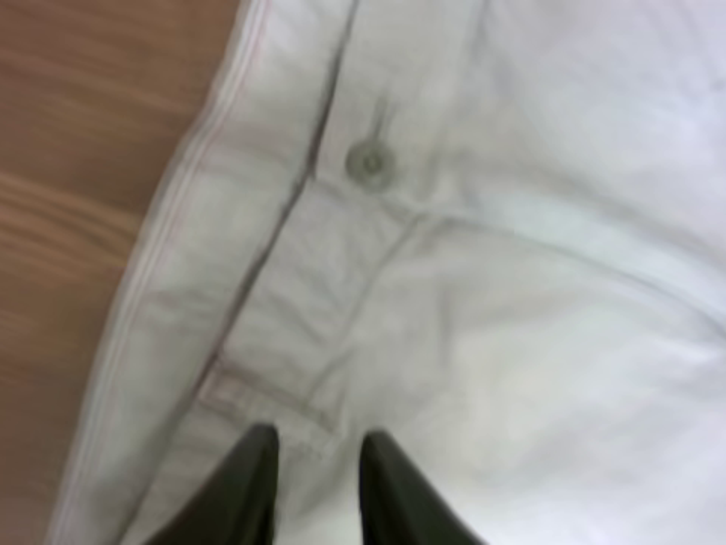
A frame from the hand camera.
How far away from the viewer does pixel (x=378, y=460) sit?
0.082 m.
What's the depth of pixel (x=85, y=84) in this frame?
0.176 m.
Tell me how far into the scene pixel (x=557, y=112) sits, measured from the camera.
0.193 m.
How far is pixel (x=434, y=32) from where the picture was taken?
0.185 m.
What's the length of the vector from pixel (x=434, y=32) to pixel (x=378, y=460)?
0.160 m.
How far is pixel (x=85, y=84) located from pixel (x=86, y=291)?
0.079 m.
